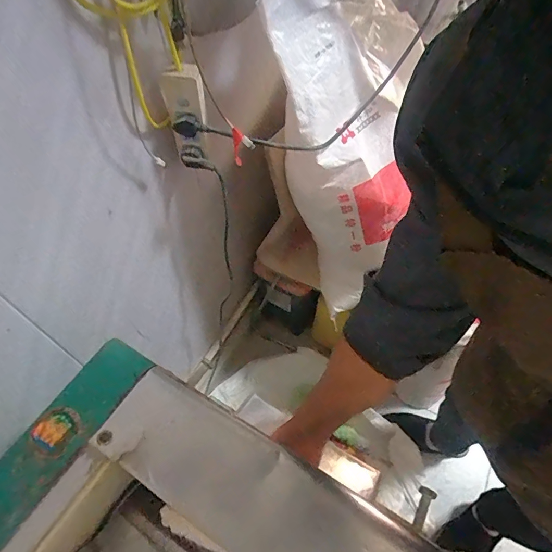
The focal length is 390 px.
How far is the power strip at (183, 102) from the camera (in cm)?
62.1
